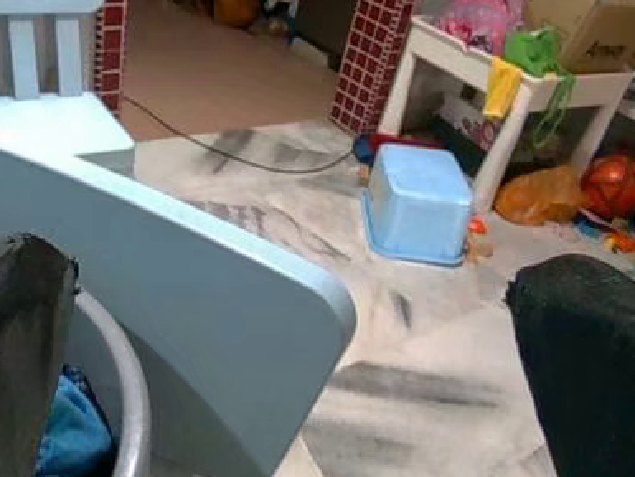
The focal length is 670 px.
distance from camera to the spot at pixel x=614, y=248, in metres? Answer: Roughly 1.96 m from the viewpoint.
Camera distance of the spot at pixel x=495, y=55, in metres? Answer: It's roughly 1.85 m from the lens.
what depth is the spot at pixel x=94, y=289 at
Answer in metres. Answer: It's roughly 0.46 m from the lens.
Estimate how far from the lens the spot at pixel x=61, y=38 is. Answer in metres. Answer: Looks like 1.33 m.
